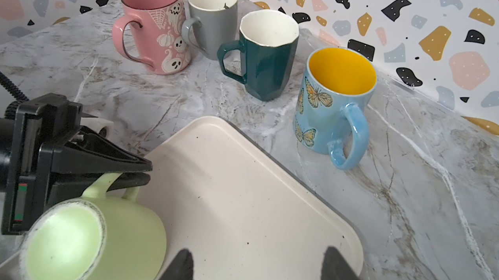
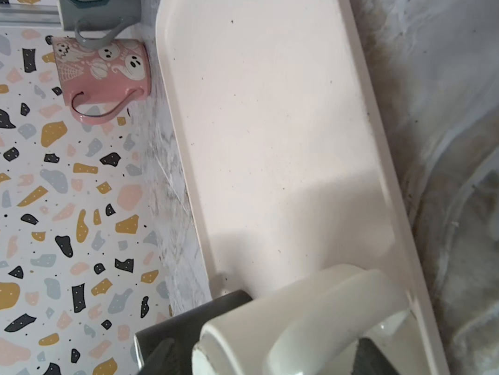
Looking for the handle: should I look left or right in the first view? right
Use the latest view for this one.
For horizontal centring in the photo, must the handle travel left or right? left
